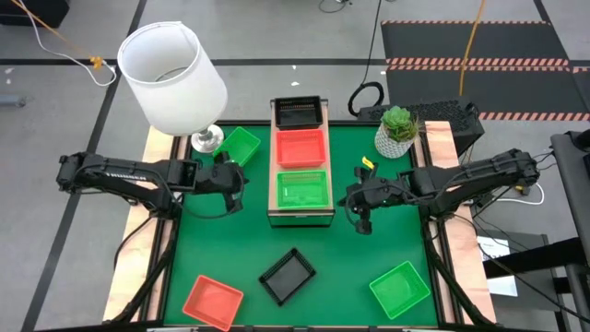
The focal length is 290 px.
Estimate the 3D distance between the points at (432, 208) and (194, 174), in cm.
71.5
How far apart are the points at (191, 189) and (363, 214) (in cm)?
44.3
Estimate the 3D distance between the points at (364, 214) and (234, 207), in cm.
35.6
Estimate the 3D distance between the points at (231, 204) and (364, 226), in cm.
36.6
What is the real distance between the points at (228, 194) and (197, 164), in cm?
14.3
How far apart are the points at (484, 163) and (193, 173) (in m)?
0.684
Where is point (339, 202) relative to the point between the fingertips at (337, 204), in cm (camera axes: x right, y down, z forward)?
0.3, -0.7, -1.2
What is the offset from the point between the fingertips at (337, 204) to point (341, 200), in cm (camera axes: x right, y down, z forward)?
0.8, -1.3, -1.6
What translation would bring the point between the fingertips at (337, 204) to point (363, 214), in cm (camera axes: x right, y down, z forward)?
5.7, 1.7, -7.4
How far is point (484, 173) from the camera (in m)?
0.649
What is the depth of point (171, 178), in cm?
70.5
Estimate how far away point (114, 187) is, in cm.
79.5
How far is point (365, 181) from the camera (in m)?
0.803
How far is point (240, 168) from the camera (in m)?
0.813
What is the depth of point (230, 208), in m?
0.832
